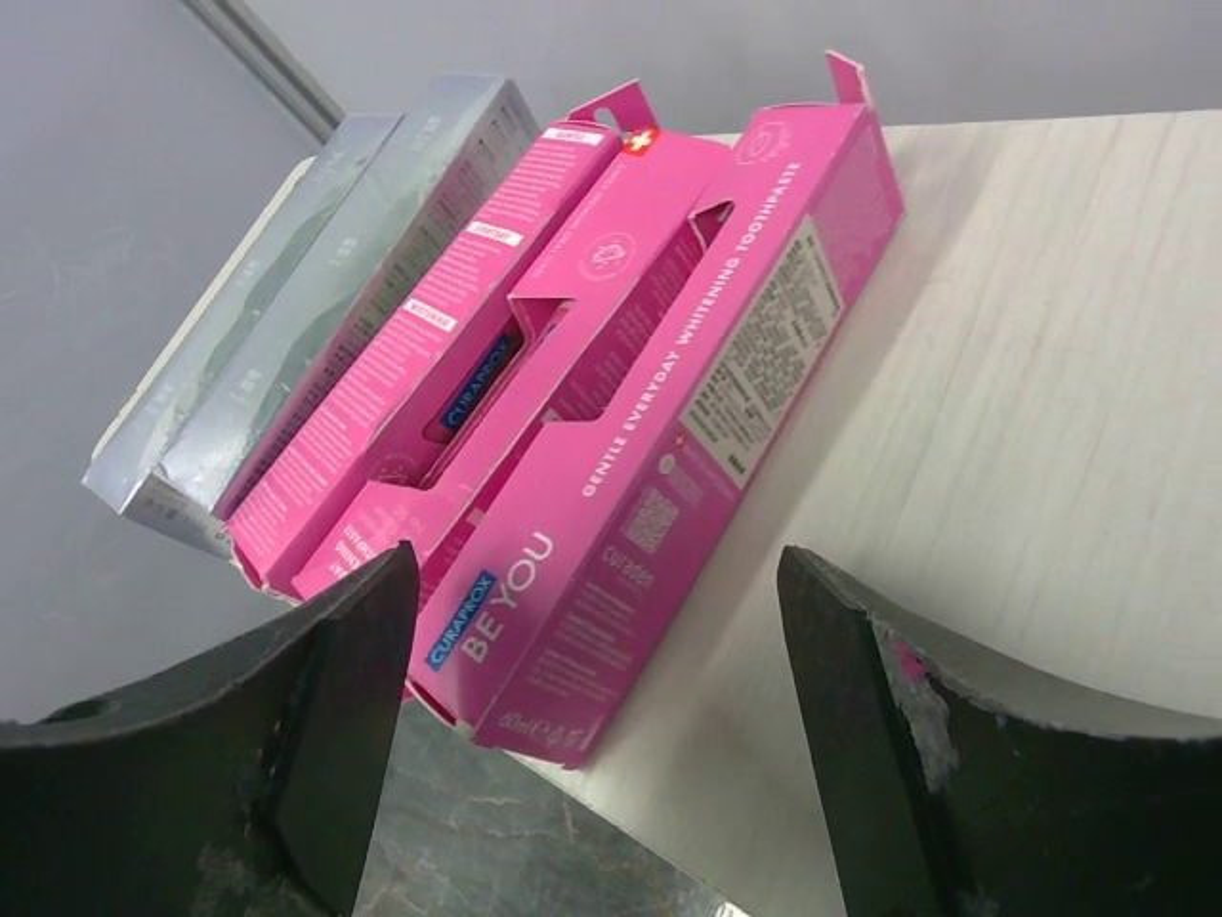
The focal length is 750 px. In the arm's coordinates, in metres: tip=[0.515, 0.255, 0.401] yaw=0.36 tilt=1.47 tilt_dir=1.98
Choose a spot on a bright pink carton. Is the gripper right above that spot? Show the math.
Bright pink carton: at (558, 600)
Spot straight below the gripper: (598, 564)
Error right in the image ≈ -0.007 m
Error up in the image ≈ -0.007 m
Image right, in the arm's axes = (cos(yaw), sin(yaw)) = (cos(0.36), sin(0.36)) = (0.936, 0.352)
Image up, in the arm's axes = (-sin(yaw), cos(yaw)) = (-0.352, 0.936)
Move = error right × image right + error up × image up = -0.007 × (0.936, 0.352) + (-0.007) × (-0.352, 0.936) = (-0.004, -0.009) m
Target = tip + move = (0.515, 0.255) + (-0.004, -0.009) = (0.511, 0.246) m
Distance to move = √((-0.004)² + (-0.009)²) = 0.010 m
Lined up (within 0.02 m)? 0.010 < 0.02, so yes
